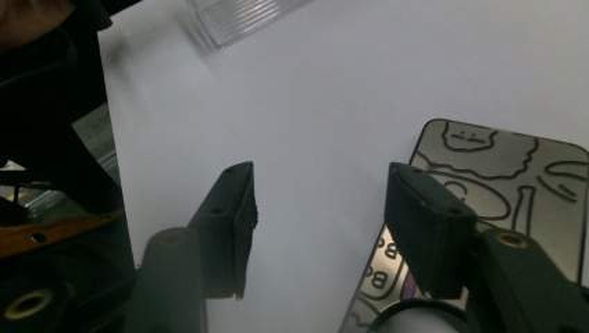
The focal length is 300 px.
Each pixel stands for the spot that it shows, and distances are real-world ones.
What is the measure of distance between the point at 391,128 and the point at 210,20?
0.204 m

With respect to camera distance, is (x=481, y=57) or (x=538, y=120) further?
(x=481, y=57)

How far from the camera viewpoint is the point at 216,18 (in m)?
0.293

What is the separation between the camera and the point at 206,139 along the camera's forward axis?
9.50 inches

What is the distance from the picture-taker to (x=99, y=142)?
1.433 meters

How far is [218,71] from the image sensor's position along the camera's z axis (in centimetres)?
28.7

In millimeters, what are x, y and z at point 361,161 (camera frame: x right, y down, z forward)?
(44, -3, 194)

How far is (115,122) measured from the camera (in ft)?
0.937

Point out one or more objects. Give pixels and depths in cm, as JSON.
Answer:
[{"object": "tin", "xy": [513, 181], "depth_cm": 14.8}]

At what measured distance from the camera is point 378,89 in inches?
8.80

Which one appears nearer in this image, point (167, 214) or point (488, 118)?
point (488, 118)

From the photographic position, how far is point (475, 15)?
0.239 m

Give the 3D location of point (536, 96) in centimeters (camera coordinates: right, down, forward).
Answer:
(15.0, -4.3, 18.5)

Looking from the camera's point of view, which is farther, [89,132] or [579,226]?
[89,132]

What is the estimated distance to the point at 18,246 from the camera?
293 millimetres

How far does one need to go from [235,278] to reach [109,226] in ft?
1.264

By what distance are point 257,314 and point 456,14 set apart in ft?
0.880

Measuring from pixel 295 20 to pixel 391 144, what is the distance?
0.180 metres
